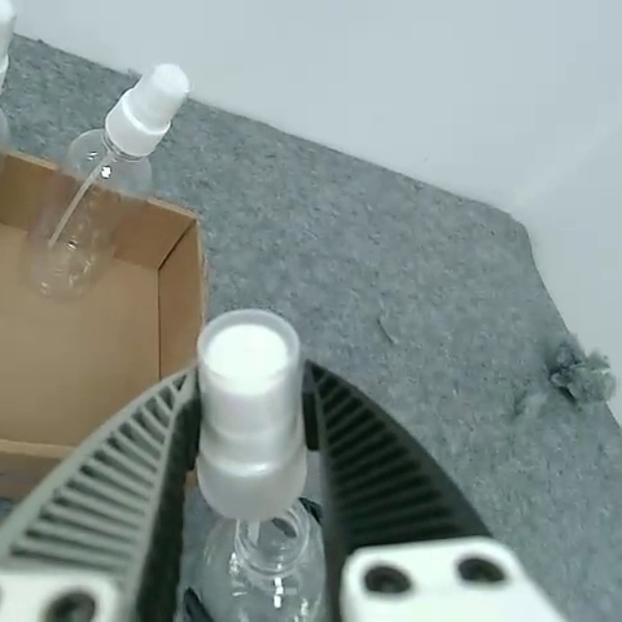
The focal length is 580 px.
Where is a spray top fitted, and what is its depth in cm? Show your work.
Pixel: (138, 122)
Edges: (118, 148), (178, 67)
Apparent span = √((178 - 118)² + (148 - 67)²) = 101 px
Actual span ≈ 4.4 cm
Depth = focal length × actual span / apparent span = 580 × 4.4 / 101 = 25.3 cm
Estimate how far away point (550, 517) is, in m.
0.48
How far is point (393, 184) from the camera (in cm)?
63.9
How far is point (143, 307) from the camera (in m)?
0.35
